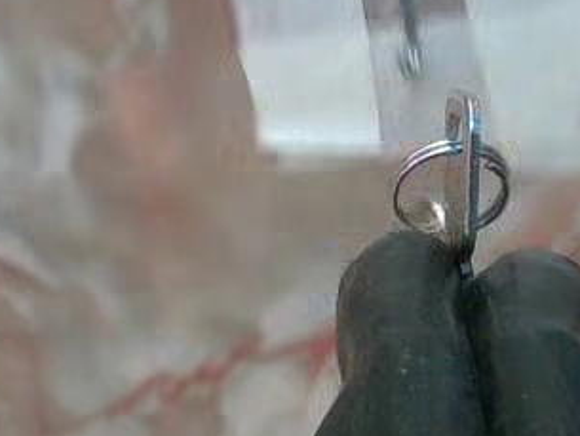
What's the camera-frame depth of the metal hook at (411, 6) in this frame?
19.5 centimetres or so.

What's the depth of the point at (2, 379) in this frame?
29.1 centimetres or so.

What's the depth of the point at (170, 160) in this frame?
23.4 centimetres or so.

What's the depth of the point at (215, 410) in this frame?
27.1 centimetres or so.

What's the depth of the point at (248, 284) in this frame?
24.5 centimetres or so.

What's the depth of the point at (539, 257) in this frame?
9.2 centimetres or so.

